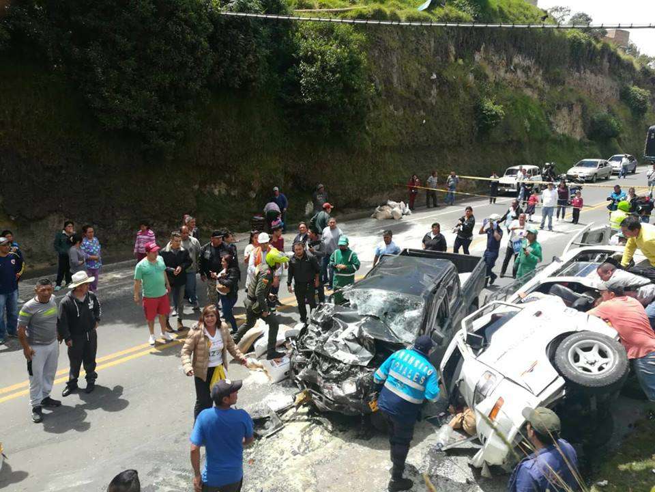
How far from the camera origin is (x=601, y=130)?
43.8m

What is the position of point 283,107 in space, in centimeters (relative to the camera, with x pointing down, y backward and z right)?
(-506, -1864, -161)

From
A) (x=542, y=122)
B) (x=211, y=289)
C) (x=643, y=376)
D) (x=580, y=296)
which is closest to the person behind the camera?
(x=643, y=376)

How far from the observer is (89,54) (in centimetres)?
1297

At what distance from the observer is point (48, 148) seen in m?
13.1

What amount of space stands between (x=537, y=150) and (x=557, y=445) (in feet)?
119

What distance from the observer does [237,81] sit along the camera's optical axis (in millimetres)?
16422

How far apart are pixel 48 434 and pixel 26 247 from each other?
8.37m

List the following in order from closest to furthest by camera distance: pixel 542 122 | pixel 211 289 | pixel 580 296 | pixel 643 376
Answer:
pixel 643 376 < pixel 580 296 < pixel 211 289 < pixel 542 122

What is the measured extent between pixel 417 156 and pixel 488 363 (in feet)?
68.4

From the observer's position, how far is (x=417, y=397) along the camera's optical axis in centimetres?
487

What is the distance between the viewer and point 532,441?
391 centimetres

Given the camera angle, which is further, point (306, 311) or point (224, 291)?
point (306, 311)

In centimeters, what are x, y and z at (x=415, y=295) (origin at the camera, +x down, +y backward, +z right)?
(67, -686, 119)

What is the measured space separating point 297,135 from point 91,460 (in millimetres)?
15171

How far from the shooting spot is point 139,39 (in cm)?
1386

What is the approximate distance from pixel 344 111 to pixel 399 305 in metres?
13.9

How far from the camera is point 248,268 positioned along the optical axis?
8.48 meters

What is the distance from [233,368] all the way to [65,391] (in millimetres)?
2245

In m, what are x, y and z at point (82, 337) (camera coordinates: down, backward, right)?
(1.22, -6.79, -3.26)

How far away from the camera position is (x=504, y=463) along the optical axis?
500cm

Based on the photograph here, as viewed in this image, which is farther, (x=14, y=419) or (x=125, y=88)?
(x=125, y=88)

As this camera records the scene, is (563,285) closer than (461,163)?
Yes
